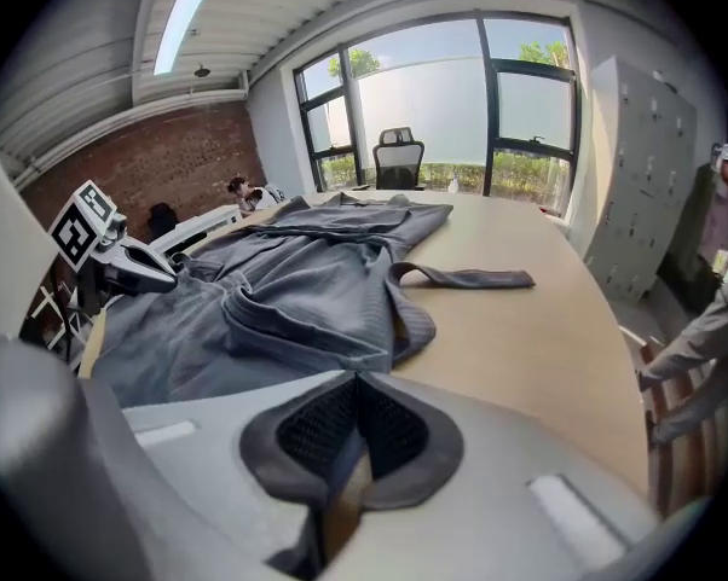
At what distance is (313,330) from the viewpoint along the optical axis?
13.0 centimetres

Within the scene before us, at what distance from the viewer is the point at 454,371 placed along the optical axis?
0.117 metres

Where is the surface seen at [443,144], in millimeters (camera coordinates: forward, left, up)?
(1625, -915, 1650)

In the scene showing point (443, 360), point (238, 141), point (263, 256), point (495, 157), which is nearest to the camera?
point (443, 360)

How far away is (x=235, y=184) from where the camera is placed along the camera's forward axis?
158.1cm

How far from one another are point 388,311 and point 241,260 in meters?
0.234

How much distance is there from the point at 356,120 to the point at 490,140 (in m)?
1.678

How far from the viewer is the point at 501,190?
5.219 feet

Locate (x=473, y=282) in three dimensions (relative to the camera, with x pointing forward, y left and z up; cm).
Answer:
(18.1, -11.9, 0.8)

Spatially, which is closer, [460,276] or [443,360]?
[443,360]

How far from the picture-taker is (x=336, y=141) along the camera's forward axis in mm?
2207

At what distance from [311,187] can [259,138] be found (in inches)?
57.99

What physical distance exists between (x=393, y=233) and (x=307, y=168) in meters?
3.157

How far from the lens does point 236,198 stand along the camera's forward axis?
2.644 m

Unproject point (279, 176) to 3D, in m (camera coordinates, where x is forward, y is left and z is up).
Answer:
(2.758, 1.513, 2.049)

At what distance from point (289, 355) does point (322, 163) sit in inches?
130.63

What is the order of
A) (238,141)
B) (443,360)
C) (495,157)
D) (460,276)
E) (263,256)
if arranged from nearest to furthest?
(443,360) → (460,276) → (263,256) → (495,157) → (238,141)

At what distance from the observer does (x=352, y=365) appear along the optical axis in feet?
0.382

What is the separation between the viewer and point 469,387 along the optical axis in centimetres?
10.6

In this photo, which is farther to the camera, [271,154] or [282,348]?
[271,154]

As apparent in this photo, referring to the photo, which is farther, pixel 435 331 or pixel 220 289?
pixel 220 289

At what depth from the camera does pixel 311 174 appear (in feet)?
8.724

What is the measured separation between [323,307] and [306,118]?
11.197 feet
